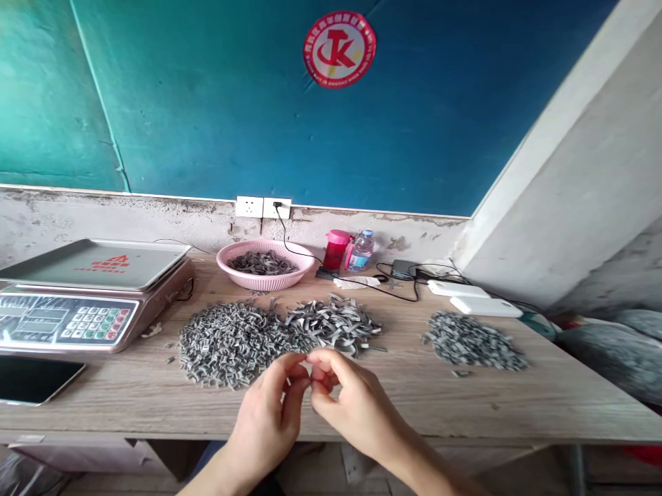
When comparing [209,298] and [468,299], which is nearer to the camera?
[209,298]

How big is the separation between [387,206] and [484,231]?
328 mm

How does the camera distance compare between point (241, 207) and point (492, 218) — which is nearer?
point (241, 207)

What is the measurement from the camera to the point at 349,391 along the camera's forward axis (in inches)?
8.70

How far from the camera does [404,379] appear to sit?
1.410 ft

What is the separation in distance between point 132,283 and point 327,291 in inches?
19.10

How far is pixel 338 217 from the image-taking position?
75.8cm

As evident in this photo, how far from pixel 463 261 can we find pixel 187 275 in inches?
36.09

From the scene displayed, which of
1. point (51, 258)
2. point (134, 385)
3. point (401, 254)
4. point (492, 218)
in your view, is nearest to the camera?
point (134, 385)

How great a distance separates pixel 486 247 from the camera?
2.745 feet

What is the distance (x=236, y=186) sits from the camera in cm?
62.5

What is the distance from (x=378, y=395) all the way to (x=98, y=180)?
923 mm

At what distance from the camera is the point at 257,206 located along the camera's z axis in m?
0.676

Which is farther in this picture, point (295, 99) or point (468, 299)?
point (468, 299)

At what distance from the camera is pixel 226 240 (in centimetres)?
73.5

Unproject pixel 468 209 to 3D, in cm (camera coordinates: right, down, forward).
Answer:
(44.7, -17.0, 84.1)

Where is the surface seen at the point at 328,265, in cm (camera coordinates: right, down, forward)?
(-1.3, 8.4, 77.6)

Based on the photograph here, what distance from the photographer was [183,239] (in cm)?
69.6

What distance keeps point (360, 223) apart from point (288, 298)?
1.374 ft

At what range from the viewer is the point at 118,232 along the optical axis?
648 mm

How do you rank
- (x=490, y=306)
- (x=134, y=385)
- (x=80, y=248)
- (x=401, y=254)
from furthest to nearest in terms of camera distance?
(x=401, y=254)
(x=490, y=306)
(x=80, y=248)
(x=134, y=385)

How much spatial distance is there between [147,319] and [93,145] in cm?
63.2

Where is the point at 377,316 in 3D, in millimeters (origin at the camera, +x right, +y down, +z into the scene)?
(110, 232, 592)
